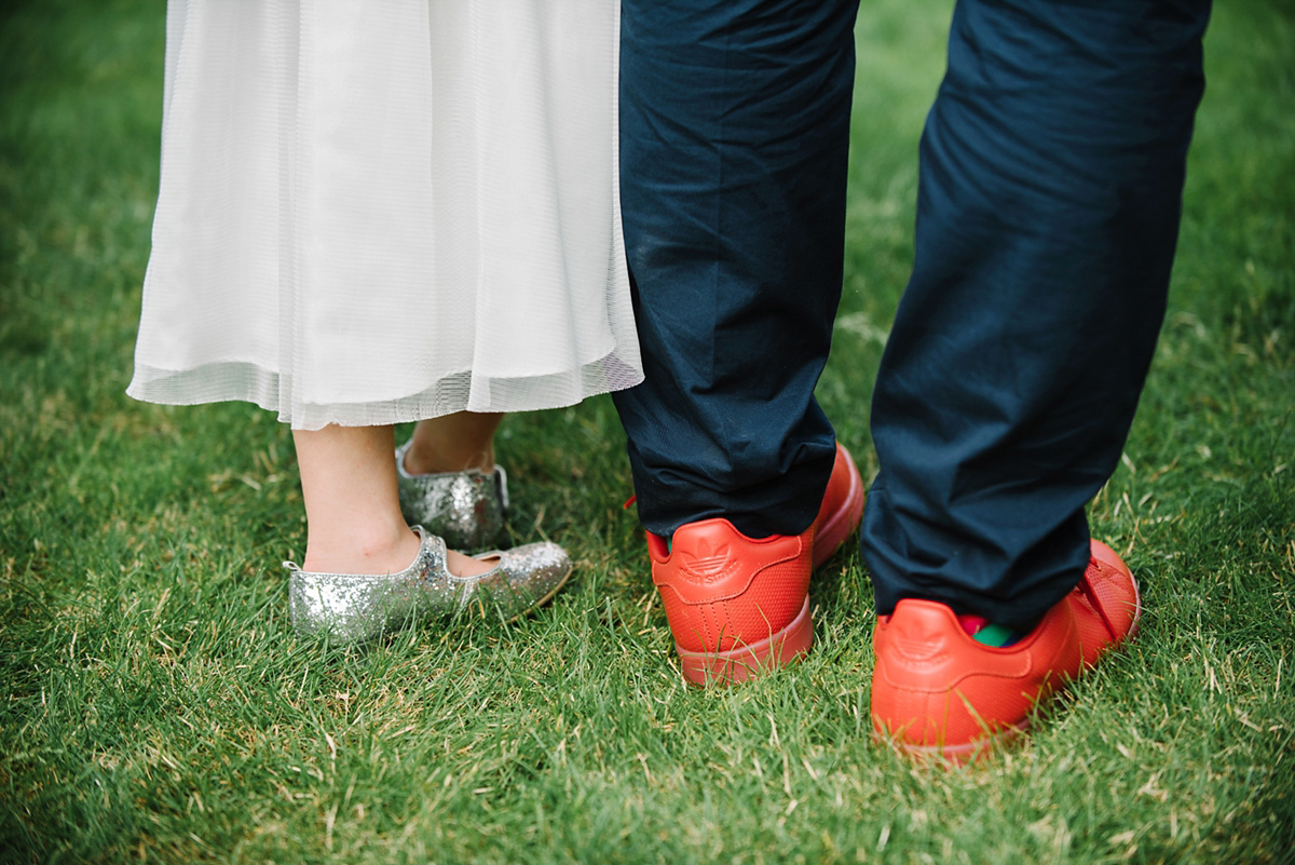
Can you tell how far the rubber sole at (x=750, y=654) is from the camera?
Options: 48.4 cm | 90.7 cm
90.7 cm
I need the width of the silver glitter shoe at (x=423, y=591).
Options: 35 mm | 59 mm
59 mm
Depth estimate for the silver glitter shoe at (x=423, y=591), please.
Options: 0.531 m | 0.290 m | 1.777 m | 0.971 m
0.971 m
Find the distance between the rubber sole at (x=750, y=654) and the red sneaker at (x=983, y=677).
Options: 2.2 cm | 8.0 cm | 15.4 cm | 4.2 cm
15.4 cm
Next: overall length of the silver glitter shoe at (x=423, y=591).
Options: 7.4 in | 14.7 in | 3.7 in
7.4 in
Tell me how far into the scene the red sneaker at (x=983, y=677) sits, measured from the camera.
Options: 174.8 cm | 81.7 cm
81.7 cm
